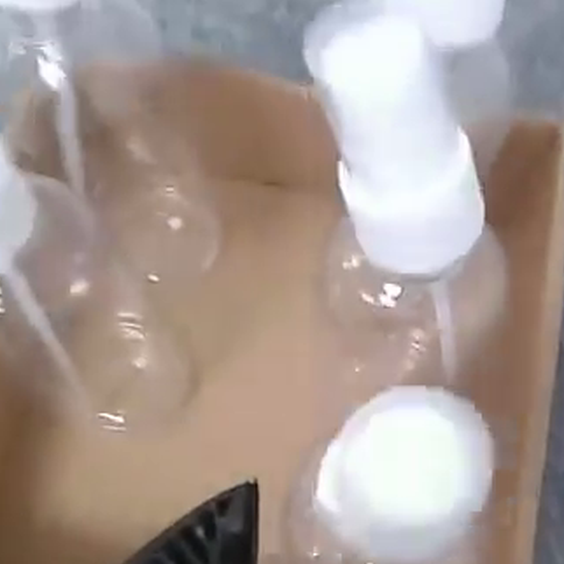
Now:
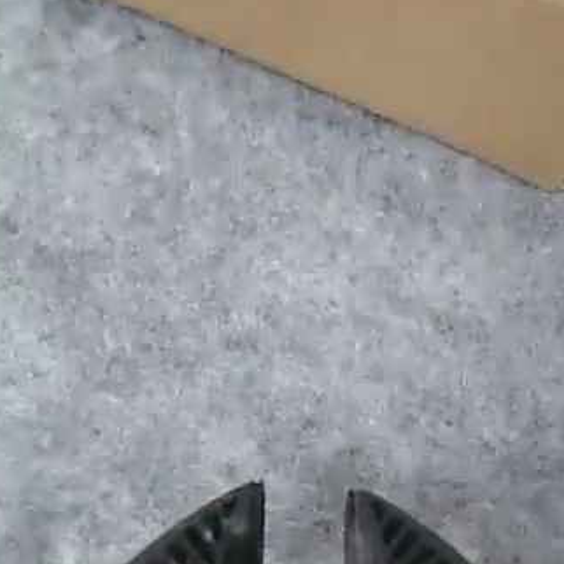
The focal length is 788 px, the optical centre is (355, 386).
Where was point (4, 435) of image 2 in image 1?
out of view
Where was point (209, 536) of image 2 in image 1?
on the gripper
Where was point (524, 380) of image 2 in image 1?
out of view
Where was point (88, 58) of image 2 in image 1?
out of view
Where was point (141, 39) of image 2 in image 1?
out of view
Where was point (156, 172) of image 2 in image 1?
out of view
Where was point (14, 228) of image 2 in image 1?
out of view
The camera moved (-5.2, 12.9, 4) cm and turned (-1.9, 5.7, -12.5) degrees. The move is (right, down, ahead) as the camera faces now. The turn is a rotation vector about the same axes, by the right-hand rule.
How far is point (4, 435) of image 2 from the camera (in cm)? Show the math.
In image 1: out of view, so can't triangulate
Depth ~ 15.1 cm
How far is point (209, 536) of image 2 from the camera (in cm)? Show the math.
In image 1: it moves with the camera, so can't triangulate
Depth ~ 11.5 cm
